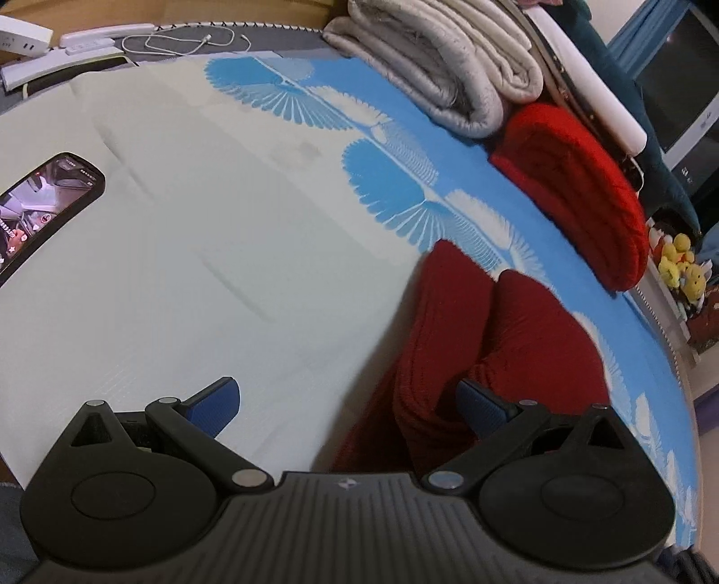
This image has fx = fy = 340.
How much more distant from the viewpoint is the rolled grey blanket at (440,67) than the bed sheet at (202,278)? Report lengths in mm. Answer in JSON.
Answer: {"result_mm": 417}
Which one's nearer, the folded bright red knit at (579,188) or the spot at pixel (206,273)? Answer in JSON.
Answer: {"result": "spot at pixel (206,273)"}
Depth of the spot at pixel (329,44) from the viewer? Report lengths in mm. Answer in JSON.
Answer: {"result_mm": 717}
